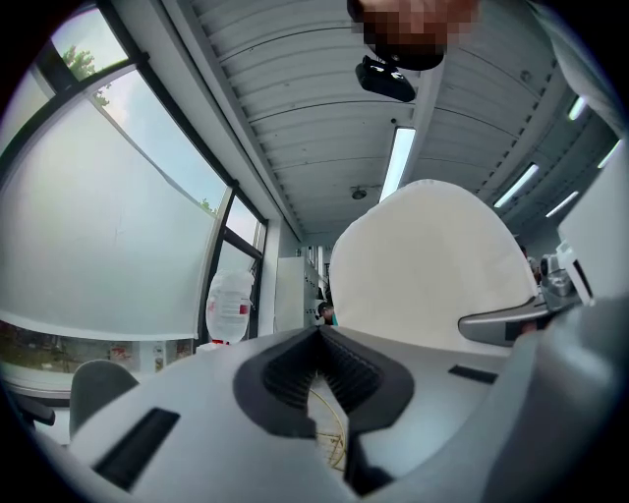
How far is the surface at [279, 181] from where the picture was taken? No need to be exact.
It's roughly 7 ft from the lens.

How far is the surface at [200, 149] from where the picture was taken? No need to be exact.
It's roughly 4 ft from the lens.

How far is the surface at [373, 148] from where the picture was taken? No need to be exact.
It's roughly 5 ft from the lens.

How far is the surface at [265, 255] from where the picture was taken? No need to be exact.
It's roughly 7 ft from the lens.

